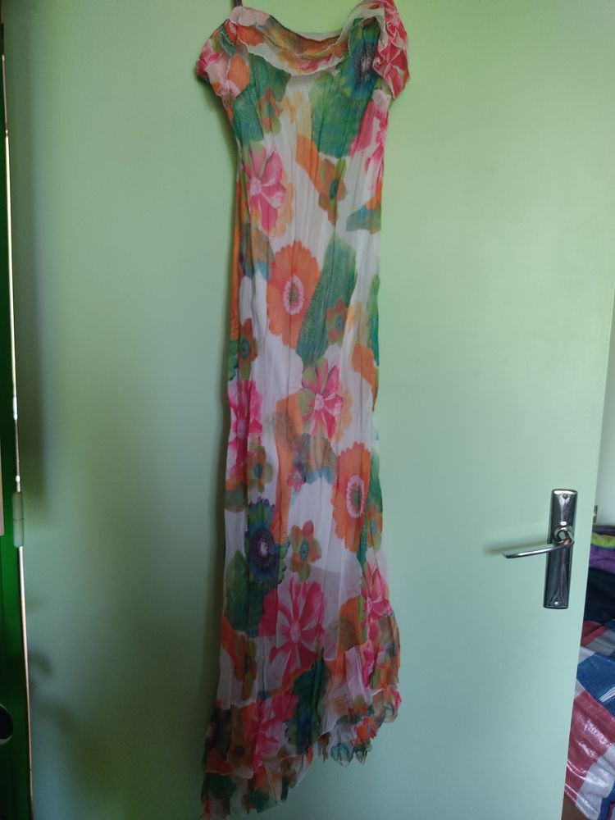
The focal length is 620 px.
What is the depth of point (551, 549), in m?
0.886
